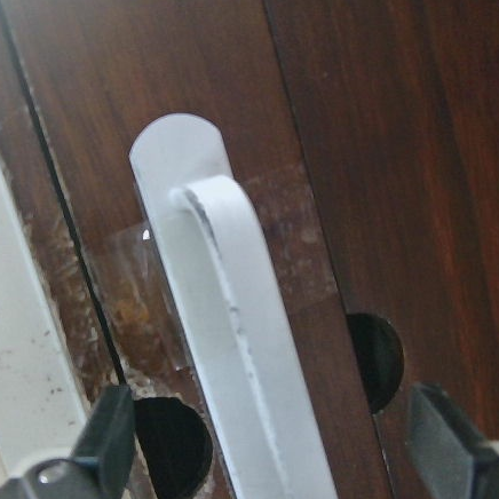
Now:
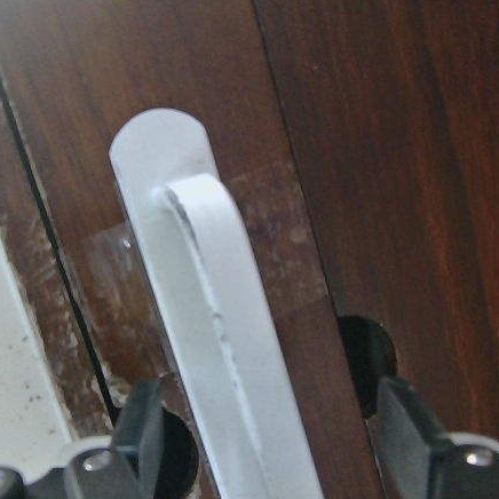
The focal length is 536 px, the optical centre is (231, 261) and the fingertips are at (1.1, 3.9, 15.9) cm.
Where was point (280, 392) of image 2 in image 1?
[294, 384]
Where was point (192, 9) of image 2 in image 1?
[208, 20]
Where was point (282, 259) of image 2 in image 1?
[293, 258]
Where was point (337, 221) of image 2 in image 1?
[345, 221]
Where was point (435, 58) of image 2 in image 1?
[440, 67]
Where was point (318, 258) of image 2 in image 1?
[328, 257]
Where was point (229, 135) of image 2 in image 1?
[243, 139]
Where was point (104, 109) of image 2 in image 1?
[125, 114]
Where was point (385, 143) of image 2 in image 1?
[392, 147]
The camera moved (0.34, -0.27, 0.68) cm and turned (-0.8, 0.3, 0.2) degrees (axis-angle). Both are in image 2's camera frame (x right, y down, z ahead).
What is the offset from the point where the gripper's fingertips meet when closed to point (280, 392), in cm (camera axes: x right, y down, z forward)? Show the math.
Match in image 1: (294, 384)
Lens distortion: small
Corrected for the turn = (294, 384) rotated by (0.8, -0.3, -0.2) degrees = (291, 376)
Disparity in y = 376 - 392 = -16 px
Pixels from centre = 376 - 261 = 115 px
Depth = (focal length · move down - pixels from centre · move ahead) / disparity = (536 · (-0.27) - 115 · 0.68) / (-16) = (-144.72 - 78.2) / (-16) = -222.92 / (-16) = 13.9 cm
Right of the camera = (x - centre x) · depth / focal length = (280 - 231) · 13.9 / 536 = 1.3 cm
Down from the camera = (y - centre y) · depth / focal length = (392 - 261) · 13.9 / 536 = 3.4 cm
Offset = (right, down, depth) - fingertips = (1.3, 3.4, 13.9) - (1.1, 3.9, 15.9) = (0.2, -0.5, -2.0) cm
Between the fingers? yes
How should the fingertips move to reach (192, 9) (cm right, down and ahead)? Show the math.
Match in image 1: (208, 20)
Lens distortion: small
Corrected for the turn = (208, 20) rotated by (0.8, -0.3, -0.2) degrees = (204, 11)
Disparity in x = 204 - 192 = 12 px
Pixels from centre = 204 - 231 = -27 px
Depth = (focal length · move right - pixels from centre · move ahead) / disparity = (536 · 0.34 - (-27) · 0.68) / 12 = (182.24 - (-18.36)) / 12 = 200.6 / 12 = 16.7 cm
Right of the camera = (x - centre x) · depth / focal length = (192 - 231) · 16.7 / 536 = -1.2 cm
Down from the camera = (y - centre y) · depth / focal length = (9 - 261) · 16.7 / 536 = -7.9 cm
Offset = (right, down, depth) - fingertips = (-1.2, -7.9, 16.7) - (1.1, 3.9, 15.9) = (-2.3, -11.8, 0.8) cm
Between the fingers? no
